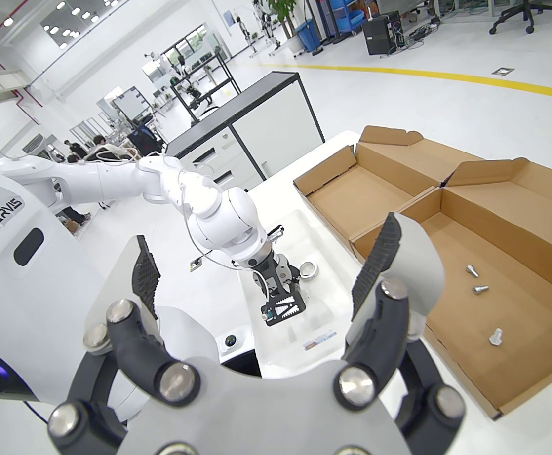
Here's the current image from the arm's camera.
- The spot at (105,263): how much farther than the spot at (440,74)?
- 0.7 meters
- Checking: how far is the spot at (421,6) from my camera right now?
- 3.4 meters
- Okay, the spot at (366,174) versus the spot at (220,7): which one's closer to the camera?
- the spot at (366,174)
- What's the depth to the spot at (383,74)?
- 2.8 meters
